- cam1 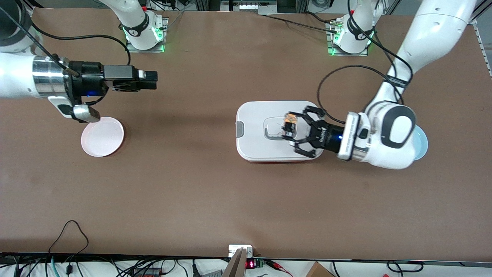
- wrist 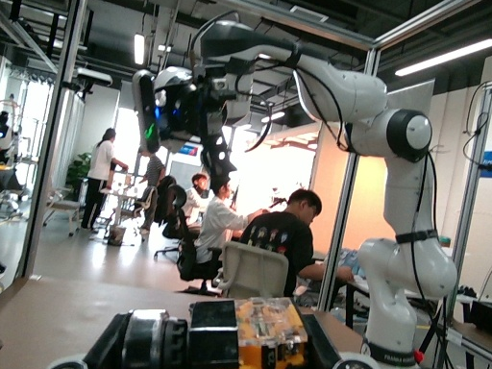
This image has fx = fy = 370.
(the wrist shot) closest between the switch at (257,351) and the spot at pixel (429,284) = switch at (257,351)
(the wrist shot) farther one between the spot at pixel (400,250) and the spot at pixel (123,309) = spot at pixel (123,309)
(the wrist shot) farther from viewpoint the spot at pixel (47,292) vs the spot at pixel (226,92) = spot at pixel (47,292)
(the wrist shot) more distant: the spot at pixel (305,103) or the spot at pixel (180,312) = spot at pixel (180,312)
